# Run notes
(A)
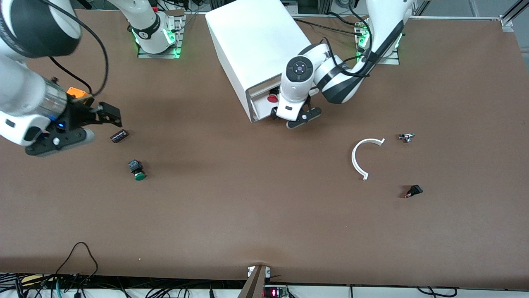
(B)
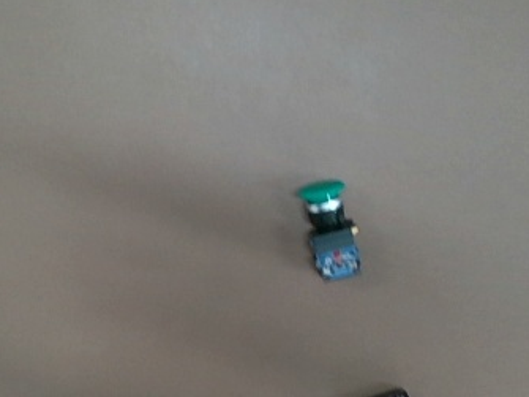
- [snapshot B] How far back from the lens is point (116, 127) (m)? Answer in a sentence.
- I'd estimate 0.518 m.
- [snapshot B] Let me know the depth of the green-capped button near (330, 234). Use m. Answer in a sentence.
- It's roughly 0.509 m from the lens.
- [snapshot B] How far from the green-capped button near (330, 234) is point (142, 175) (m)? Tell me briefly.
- roughly 0.167 m
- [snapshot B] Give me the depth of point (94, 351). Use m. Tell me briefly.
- Roughly 0.545 m.
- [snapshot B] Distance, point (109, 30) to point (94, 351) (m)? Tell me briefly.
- Roughly 0.284 m.
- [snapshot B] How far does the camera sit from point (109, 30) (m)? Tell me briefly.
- Maybe 0.508 m.
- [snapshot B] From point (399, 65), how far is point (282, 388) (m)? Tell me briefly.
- Estimated: 0.297 m.
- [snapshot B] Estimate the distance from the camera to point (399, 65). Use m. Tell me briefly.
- About 0.518 m from the camera.
